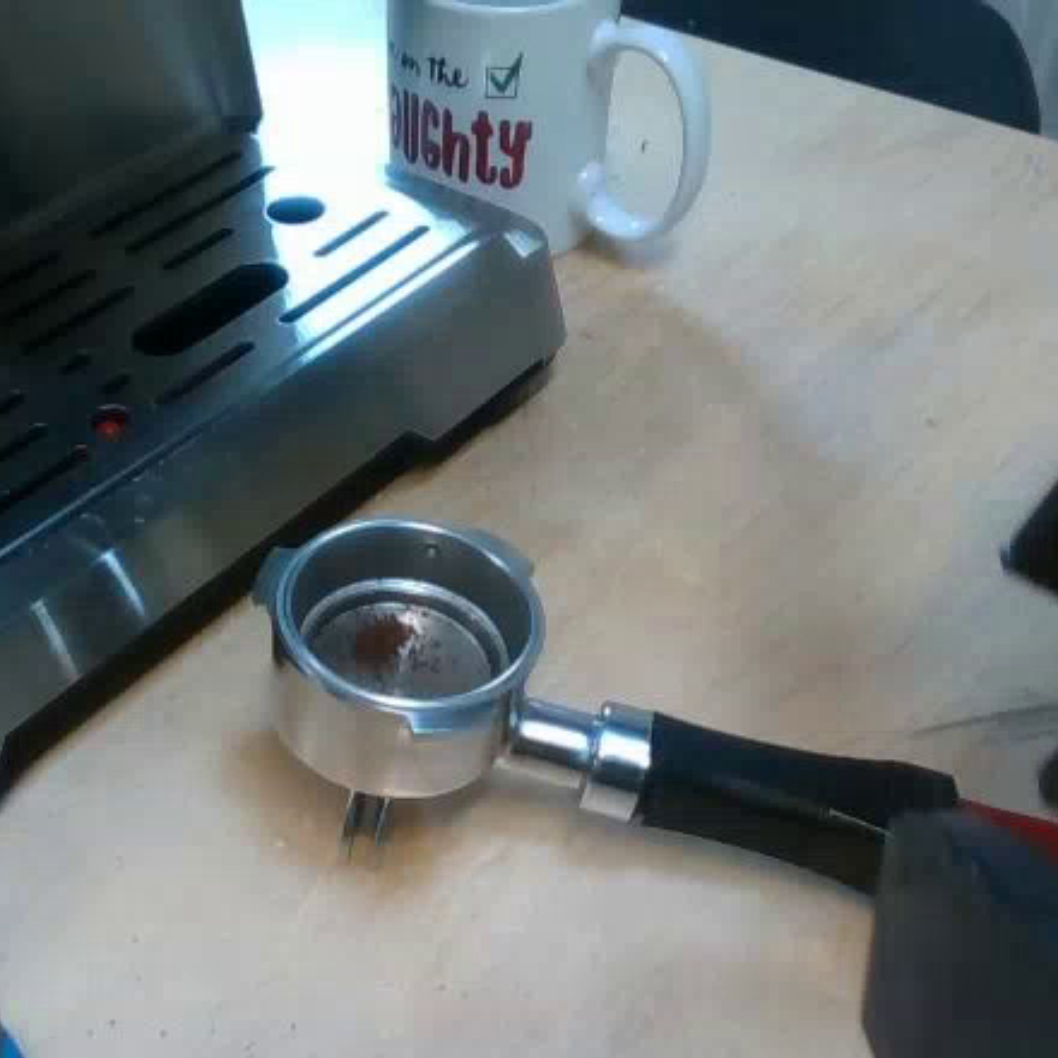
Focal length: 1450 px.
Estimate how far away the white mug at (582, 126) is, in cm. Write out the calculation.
Real size ≈ 11.3 cm
Endpoints: (390, 126), (708, 126)
Size in the image = 708 − 390 = 318 px
Depth = focal length × real size ÷ size in the image = 1450 × 11.3 ÷ 318 = 51.5 cm
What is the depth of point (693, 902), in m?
0.339
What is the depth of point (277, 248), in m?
0.440
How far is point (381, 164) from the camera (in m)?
0.480
